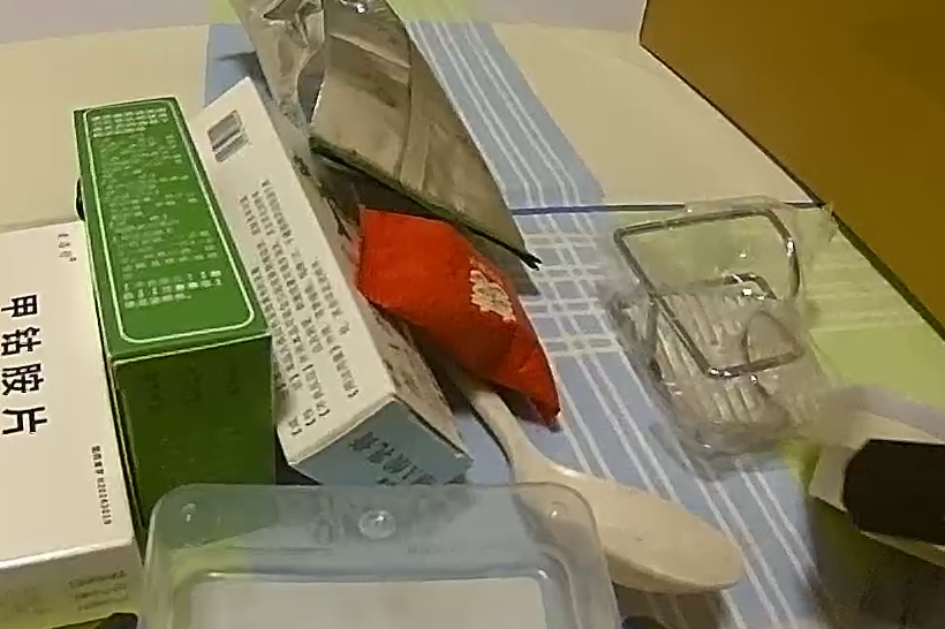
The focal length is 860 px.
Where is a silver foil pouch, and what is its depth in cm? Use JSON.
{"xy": [379, 96], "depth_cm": 24.0}
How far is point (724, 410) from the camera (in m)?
0.227
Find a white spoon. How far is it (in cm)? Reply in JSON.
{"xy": [634, 523], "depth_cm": 18.2}
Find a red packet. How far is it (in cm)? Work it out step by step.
Pixel: (461, 304)
Opposite edges: (359, 229), (550, 366)
Apparent span = sqrt((550 - 359)^2 + (366 - 229)^2) = 235 px
Actual span: about 5.9 cm
Distance from the camera = focal length * actual span / apparent span = 860 * 5.9 / 235 = 21.6 cm
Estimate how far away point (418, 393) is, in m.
0.178
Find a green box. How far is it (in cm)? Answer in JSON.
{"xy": [171, 282], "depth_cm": 16.4}
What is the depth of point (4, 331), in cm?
19.5
